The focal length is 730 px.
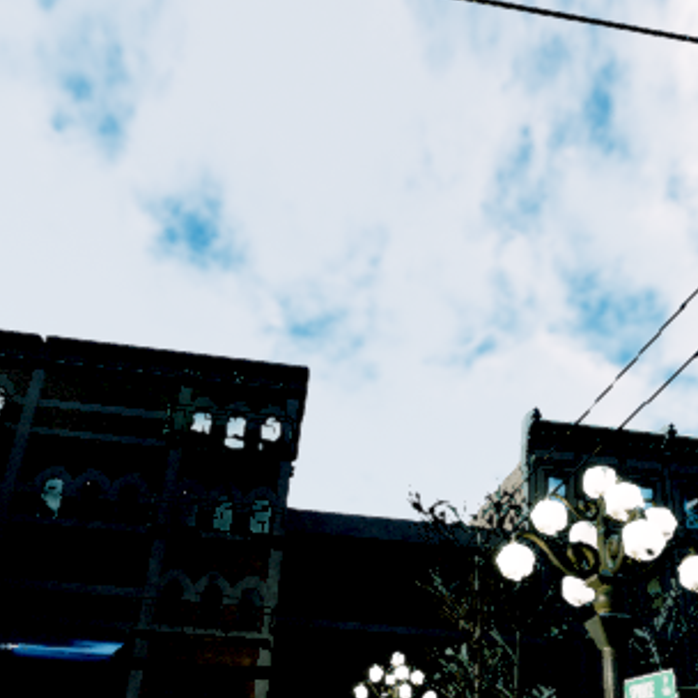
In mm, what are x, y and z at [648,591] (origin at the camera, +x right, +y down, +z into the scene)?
(9988, 8206, 23097)

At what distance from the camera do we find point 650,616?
2262 cm

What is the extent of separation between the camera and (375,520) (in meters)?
22.0

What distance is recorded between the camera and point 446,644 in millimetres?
20460

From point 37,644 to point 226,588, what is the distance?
4538mm

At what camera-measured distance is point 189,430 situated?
2066cm

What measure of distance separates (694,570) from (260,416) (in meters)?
17.0

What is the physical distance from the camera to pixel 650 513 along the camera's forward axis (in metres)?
4.91

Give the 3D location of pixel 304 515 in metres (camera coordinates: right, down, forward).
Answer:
(-1.35, 5.24, 21.83)

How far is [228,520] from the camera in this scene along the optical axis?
19.5 m

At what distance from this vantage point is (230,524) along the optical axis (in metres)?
17.8

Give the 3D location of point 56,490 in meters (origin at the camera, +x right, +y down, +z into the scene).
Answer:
(-7.72, 3.92, 19.40)

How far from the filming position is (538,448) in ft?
82.9

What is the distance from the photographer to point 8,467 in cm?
1926
